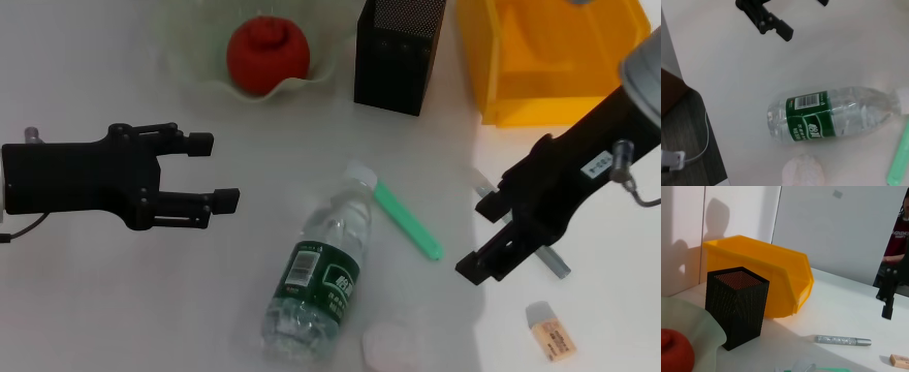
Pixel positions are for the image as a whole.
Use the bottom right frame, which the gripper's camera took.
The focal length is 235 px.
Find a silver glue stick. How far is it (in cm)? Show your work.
Pixel: (843, 341)
Edge pixels: (802, 337), (871, 343)
Size in the image = sqrt((871 - 802)^2 + (343 - 337)^2) = 69 px
Physical size: about 13.5 cm
Distance = focal length * physical size / size in the image = 235 * 13.5 / 69 = 46.0 cm
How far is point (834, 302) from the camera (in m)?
0.622
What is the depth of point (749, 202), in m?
0.665
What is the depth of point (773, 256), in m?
0.566
